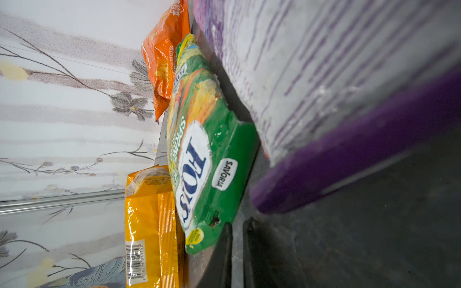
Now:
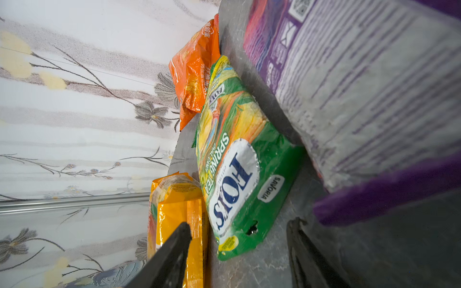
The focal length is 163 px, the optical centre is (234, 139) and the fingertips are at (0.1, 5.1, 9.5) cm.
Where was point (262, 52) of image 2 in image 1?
[206, 14]
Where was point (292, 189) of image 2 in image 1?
[252, 175]
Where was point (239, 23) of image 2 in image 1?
out of view
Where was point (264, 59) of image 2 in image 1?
[208, 22]
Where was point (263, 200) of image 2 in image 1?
[219, 187]
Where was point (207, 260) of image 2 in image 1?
[184, 254]
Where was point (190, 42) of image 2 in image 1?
[159, 22]
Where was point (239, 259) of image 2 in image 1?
[209, 251]
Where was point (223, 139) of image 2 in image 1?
[181, 124]
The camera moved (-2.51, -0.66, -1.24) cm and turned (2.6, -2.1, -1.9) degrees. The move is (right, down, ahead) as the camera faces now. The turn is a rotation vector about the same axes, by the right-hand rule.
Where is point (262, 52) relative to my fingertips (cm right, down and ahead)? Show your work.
In image 1: (206, 14)
Lens distortion: small
Without the rotation = (206, 14) rotated by (-2.6, 2.1, 1.9) degrees = (217, 25)
Shift in x = 217 - 262 = -45 px
Pixels from centre = 217 - 234 = -17 px
Depth = (focal length * move right - pixels from centre * move ahead) / shift = (163 * (-2.51) - (-17) * (-1.24)) / (-45) = (-409.13 - 21.08) / (-45) = -430.21 / (-45) = 9.6 cm
Right of the camera ~ 1.6 cm
Down from the camera ~ -4.8 cm
From the fingertips = (right, down, depth) - fingertips = (1.6, -4.8, 9.6) - (0.1, 5.1, 9.5) = (1.5, -9.9, 0.1) cm
Between the fingers? no
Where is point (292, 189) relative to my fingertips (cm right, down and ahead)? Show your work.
In image 1: (252, 175)
Lens distortion: small
Without the rotation = (252, 175) rotated by (-2.6, 2.1, 1.9) degrees = (257, 184)
Shift in x = 257 - 292 = -35 px
Pixels from centre = 257 - 234 = 23 px
Depth = (focal length * move right - pixels from centre * move ahead) / shift = (163 * (-2.51) - 23 * (-1.24)) / (-35) = (-409.13 - (-28.52)) / (-35) = -380.61 / (-35) = 10.9 cm
Right of the camera ~ 3.9 cm
Down from the camera ~ 3.1 cm
From the fingertips = (right, down, depth) - fingertips = (3.9, 3.1, 10.9) - (0.1, 5.1, 9.5) = (3.8, -2.0, 1.4) cm
Between the fingers? no
